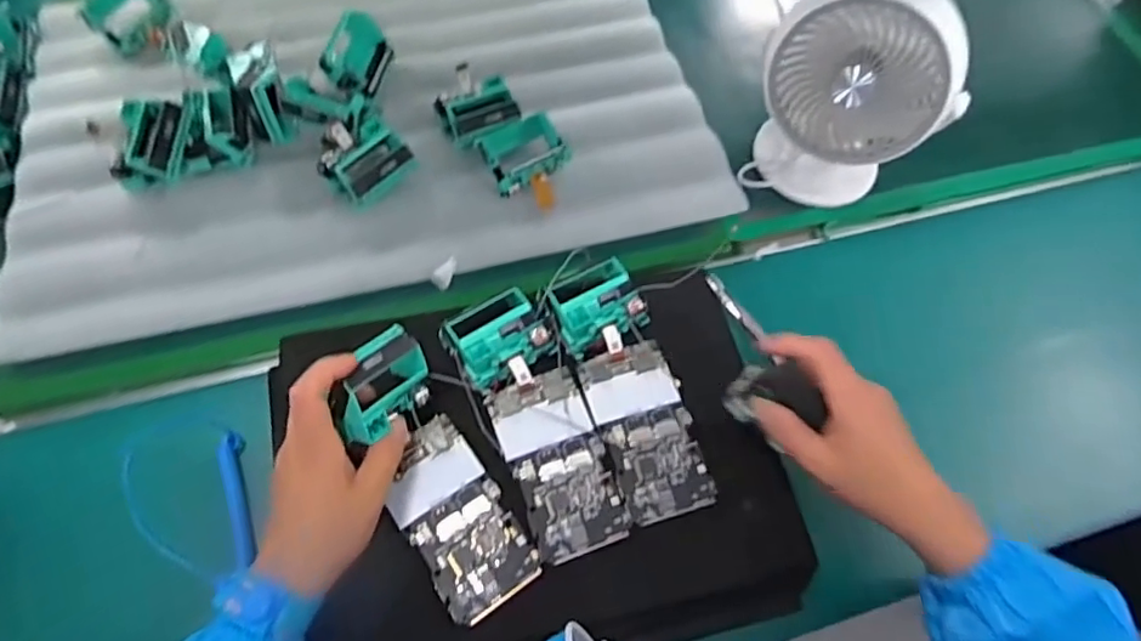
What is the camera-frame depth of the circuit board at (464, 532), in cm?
45.7
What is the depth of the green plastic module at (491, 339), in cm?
50.7
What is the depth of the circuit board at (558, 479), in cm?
47.7
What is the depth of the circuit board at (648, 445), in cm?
49.3
